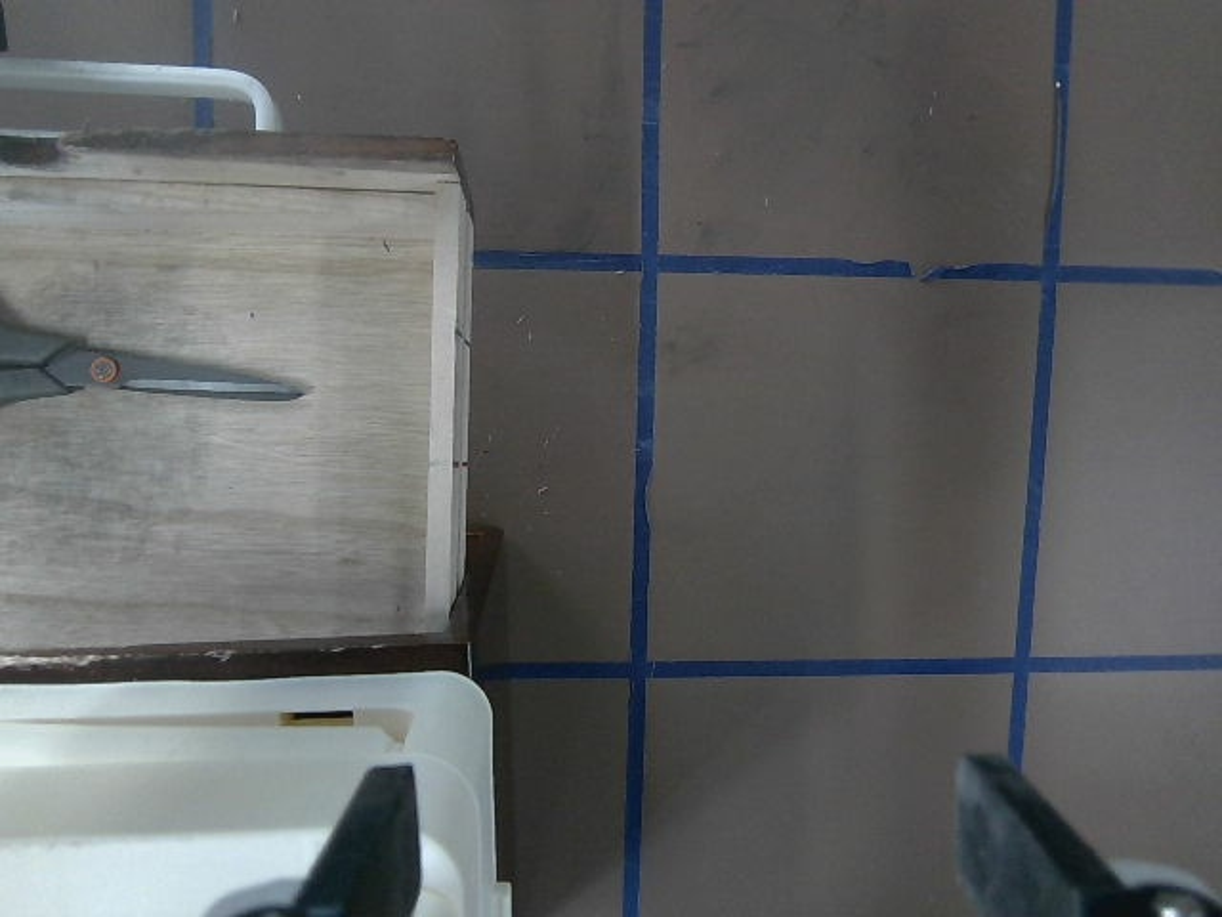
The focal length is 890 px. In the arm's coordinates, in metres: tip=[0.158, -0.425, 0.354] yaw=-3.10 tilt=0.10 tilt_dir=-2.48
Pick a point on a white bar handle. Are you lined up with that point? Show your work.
White bar handle: at (20, 71)
Spot straight below the gripper: (590, 533)
Error right in the picture ≈ -0.224 m
Error up in the picture ≈ 0.206 m
Picture right, in the arm's axes = (cos(yaw), sin(yaw)) = (cos(-3.10), sin(-3.10)) = (-0.999, -0.042)
Picture up, in the arm's axes = (-sin(yaw), cos(yaw)) = (0.042, -0.999)
Move = error right × picture right + error up × picture up = -0.224 × (-0.999, -0.042) + 0.206 × (0.042, -0.999) = (0.232, -0.196) m
Target = tip + move = (0.158, -0.425) + (0.232, -0.196) = (0.390, -0.621) m
Distance to move = √(0.232² + (-0.196)²) = 0.304 m
Lined up (within 0.02 m)? 0.304 ≥ 0.02, so no
